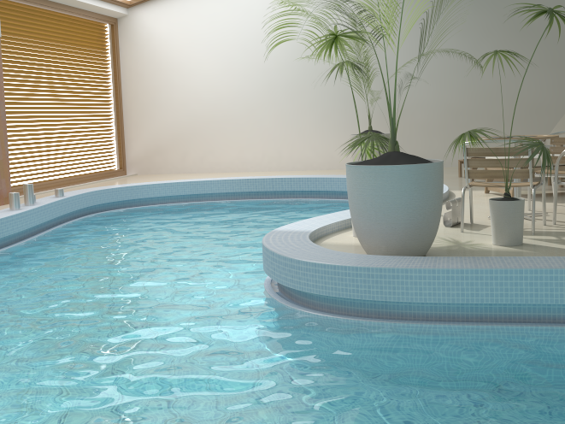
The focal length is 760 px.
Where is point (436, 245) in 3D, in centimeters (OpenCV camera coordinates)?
(112, 24, 558)

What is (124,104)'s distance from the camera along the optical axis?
14.5m

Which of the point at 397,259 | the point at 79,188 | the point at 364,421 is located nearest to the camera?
the point at 364,421

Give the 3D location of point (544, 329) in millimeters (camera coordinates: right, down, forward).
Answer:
(1459, 652, 4290)

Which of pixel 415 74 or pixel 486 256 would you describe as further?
pixel 415 74

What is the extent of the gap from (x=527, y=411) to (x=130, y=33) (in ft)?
41.0

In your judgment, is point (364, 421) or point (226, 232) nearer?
point (364, 421)

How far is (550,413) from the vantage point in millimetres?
3132

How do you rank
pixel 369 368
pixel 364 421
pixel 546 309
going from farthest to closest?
pixel 546 309, pixel 369 368, pixel 364 421

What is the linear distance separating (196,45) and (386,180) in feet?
32.2

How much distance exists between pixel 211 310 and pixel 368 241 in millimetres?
1139

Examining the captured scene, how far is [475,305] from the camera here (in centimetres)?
449

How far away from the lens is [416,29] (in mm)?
13035

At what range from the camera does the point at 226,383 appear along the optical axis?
3610 mm

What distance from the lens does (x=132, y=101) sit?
14419 millimetres

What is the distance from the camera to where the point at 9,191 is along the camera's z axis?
995cm

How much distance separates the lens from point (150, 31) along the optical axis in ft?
46.4

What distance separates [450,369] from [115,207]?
26.6 feet

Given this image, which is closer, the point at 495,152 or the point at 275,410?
the point at 275,410

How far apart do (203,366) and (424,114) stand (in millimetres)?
10068

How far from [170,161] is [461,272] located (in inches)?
417

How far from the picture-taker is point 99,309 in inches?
202

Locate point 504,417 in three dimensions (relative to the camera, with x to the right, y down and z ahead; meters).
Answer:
(0.89, 0.82, 3.10)
